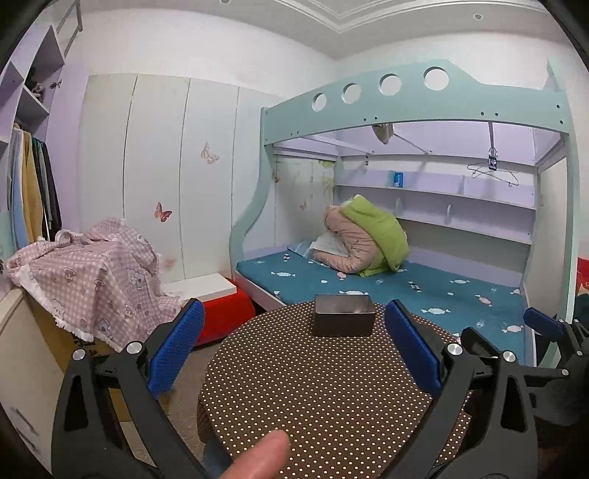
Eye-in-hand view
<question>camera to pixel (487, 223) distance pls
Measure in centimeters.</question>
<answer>About 120.0 cm.</answer>
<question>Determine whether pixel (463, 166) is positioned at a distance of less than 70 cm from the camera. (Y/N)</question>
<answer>N.</answer>
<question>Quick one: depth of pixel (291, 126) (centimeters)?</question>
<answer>About 137.3 cm.</answer>
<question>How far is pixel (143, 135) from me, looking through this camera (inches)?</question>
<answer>About 43.1 in.</answer>
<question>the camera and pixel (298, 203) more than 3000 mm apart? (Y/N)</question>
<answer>N.</answer>
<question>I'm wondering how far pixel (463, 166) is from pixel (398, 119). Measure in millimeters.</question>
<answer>About 989 mm.</answer>
